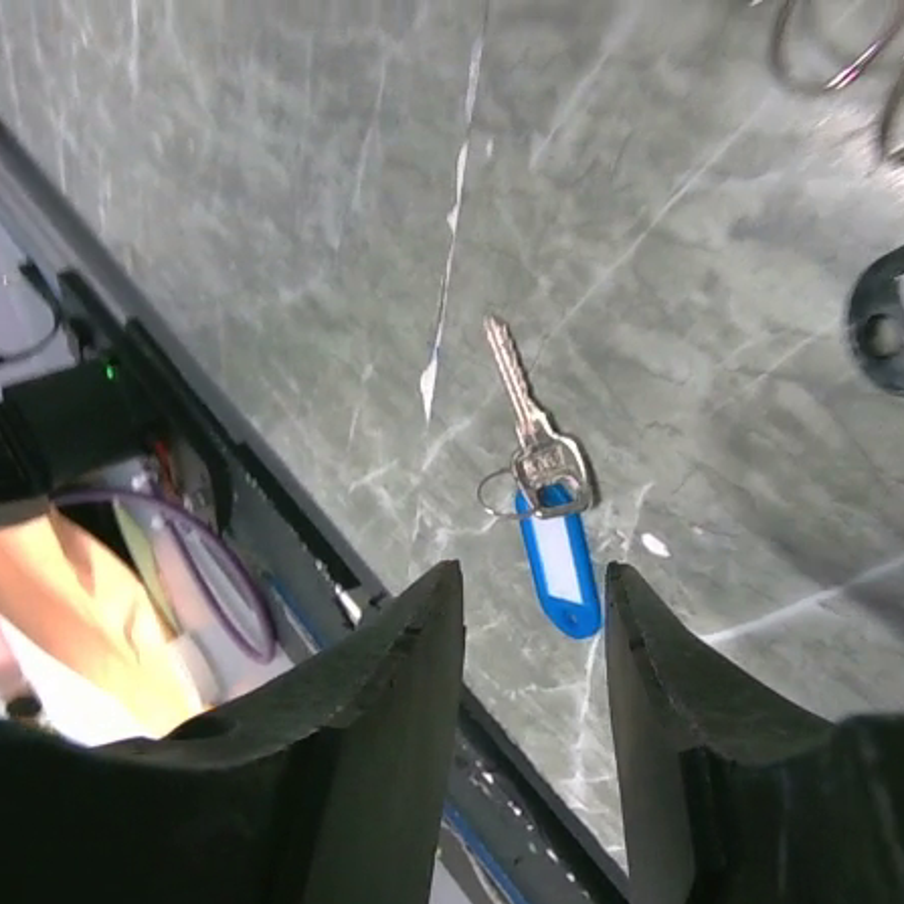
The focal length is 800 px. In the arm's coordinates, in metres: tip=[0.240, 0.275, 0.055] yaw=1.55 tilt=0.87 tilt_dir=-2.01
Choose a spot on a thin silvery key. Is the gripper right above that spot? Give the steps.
Thin silvery key: at (547, 460)
Spot straight below the gripper: (681, 495)
Error right in the image ≈ -0.042 m
Error up in the image ≈ -0.008 m (measured in the arm's xy plane; from this camera angle, the point appears above the landing spot)
Image right, in the arm's axes = (cos(yaw), sin(yaw)) = (cos(1.55), sin(1.55)) = (0.021, 1.000)
Image up, in the arm's axes = (-sin(yaw), cos(yaw)) = (-1.000, 0.021)
Move = error right * image right + error up * image up = -0.042 * (0.021, 1.000) + (-0.008) * (-1.000, 0.021) = (0.007, -0.042) m
New position = tip + move = (0.240, 0.275) + (0.007, -0.042) = (0.247, 0.233) m
Distance to move = sqrt(0.007^2 + (-0.042)^2) = 0.043 m
Lined up (within 0.02 m)? 0.043 >= 0.02, so no
